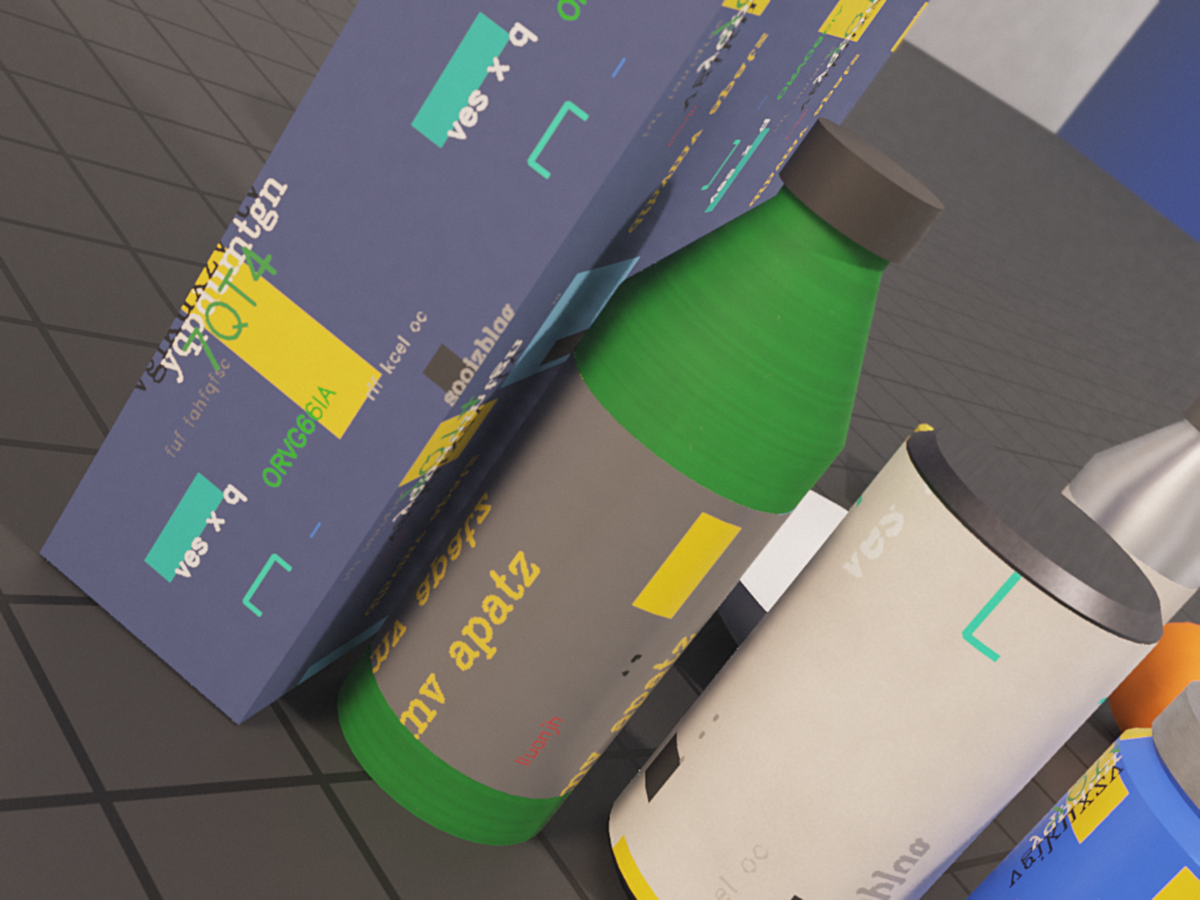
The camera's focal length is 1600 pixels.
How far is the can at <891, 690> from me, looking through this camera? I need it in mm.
about 319 mm
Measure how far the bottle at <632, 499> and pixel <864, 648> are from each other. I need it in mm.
about 58 mm
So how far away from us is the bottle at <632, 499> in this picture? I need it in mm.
about 307 mm
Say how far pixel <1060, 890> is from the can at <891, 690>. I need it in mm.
about 60 mm
